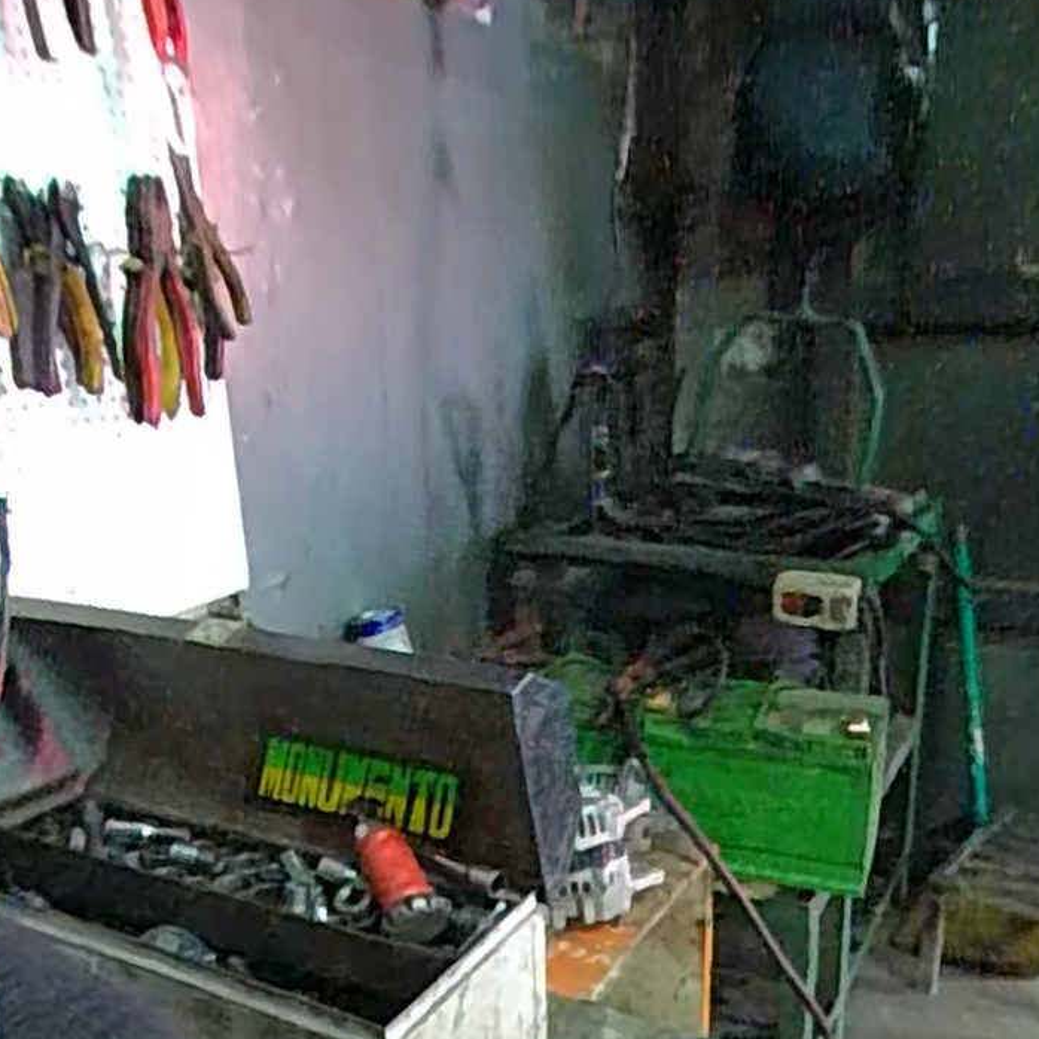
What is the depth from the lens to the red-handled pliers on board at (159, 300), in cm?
94.7
